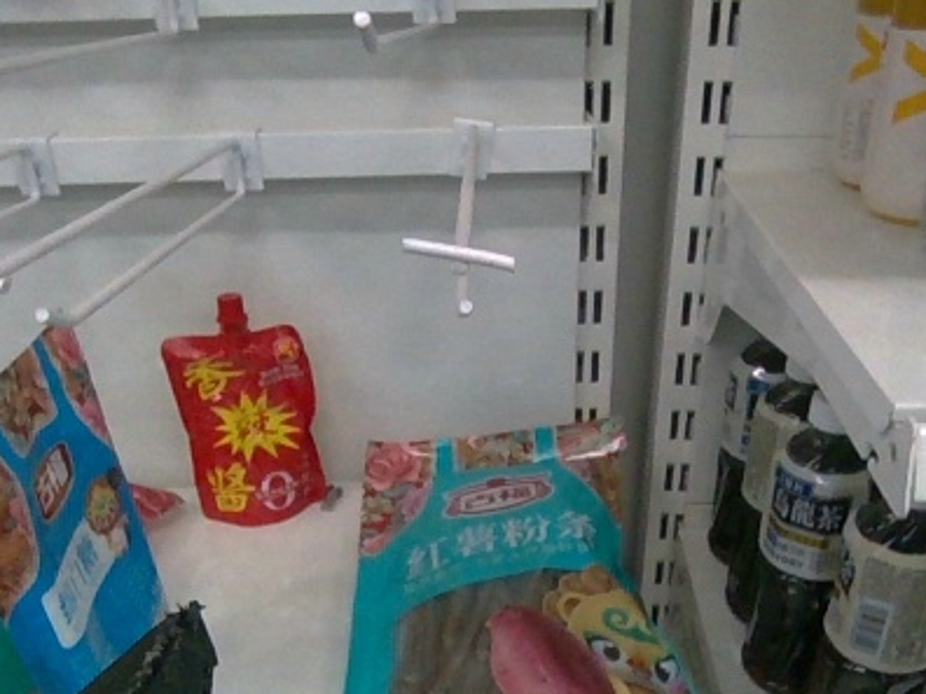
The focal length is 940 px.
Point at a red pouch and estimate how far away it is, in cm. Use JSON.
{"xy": [244, 386], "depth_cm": 65.6}
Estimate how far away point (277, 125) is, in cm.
60.9
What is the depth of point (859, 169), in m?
0.578
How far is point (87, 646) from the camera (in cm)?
44.7
